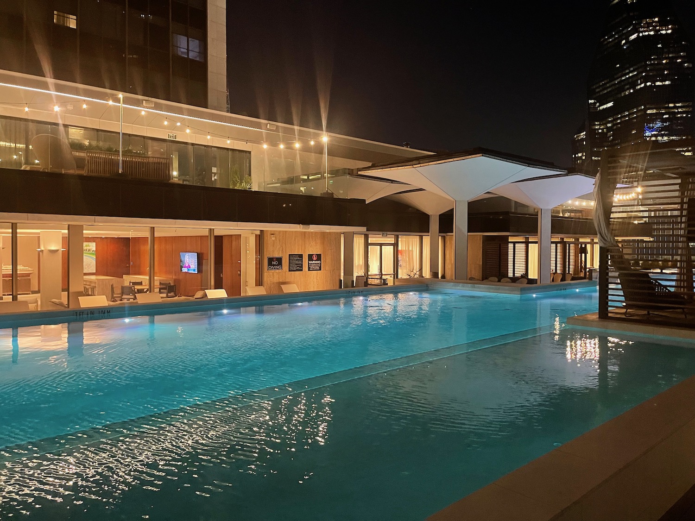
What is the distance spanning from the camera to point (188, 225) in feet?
47.2

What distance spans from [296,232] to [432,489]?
15.1m

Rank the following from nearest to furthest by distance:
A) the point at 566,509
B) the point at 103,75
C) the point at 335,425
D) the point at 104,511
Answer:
the point at 566,509
the point at 104,511
the point at 335,425
the point at 103,75

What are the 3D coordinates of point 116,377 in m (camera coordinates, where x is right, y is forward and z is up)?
(-2.85, 6.63, -1.45)

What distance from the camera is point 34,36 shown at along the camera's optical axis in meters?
17.6

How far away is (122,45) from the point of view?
19.8 meters

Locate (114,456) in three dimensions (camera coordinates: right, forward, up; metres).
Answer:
(-1.76, 4.04, -1.48)

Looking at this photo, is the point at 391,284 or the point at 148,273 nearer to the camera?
the point at 148,273

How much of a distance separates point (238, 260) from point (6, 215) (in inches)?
267

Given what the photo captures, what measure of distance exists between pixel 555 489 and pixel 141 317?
10.7 metres

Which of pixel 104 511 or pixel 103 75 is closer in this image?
pixel 104 511

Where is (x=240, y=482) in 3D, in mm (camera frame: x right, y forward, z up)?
(-706, 3547, -1467)

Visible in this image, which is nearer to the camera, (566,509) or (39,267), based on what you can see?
(566,509)

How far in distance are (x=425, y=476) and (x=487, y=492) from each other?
1.03 m

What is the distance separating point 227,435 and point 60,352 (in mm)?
4892

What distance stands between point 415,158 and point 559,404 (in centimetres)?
1169

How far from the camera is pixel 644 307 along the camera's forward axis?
31.4 ft

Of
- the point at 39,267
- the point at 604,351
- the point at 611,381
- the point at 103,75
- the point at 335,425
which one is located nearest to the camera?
the point at 335,425

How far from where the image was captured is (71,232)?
12.8 metres

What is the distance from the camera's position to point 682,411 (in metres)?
3.91

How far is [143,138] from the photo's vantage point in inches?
536

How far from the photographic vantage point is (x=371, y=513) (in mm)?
3143

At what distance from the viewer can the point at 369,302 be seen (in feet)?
49.7
